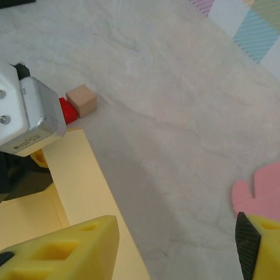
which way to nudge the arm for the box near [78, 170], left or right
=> left
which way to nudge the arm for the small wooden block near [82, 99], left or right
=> left
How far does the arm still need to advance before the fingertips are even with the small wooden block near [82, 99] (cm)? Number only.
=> 23.9
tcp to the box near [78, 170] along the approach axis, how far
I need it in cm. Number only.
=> 9.4
